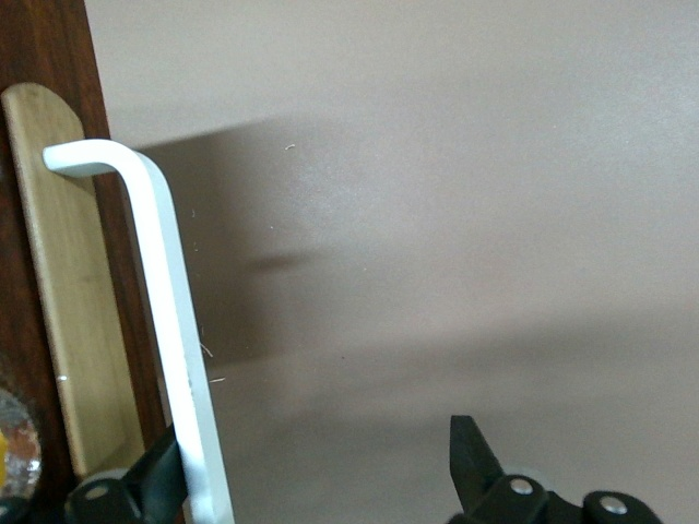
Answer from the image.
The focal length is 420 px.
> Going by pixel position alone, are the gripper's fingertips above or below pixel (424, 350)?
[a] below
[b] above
[a] below
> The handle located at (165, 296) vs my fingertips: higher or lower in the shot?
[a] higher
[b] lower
[a] higher
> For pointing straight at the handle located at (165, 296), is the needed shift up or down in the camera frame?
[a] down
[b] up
[b] up
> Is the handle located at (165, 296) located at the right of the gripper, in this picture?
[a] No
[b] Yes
[a] No
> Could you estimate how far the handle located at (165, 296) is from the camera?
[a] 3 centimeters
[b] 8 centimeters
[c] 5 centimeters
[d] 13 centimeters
[d] 13 centimeters
